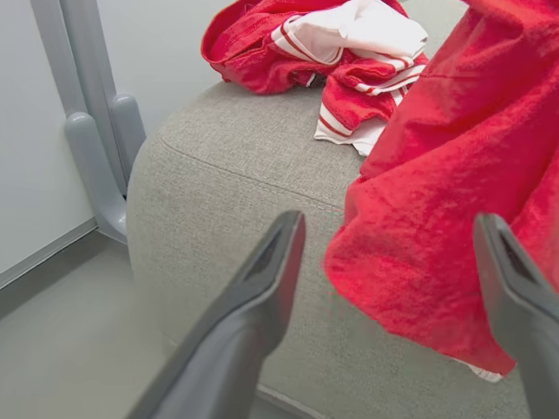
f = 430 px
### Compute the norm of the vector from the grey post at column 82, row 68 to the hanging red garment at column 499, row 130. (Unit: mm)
603 millimetres.

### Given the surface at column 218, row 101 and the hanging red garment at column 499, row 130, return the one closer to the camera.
The hanging red garment at column 499, row 130.

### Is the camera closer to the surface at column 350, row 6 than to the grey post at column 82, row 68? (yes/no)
Yes.

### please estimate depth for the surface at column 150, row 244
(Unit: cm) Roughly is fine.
42 centimetres.

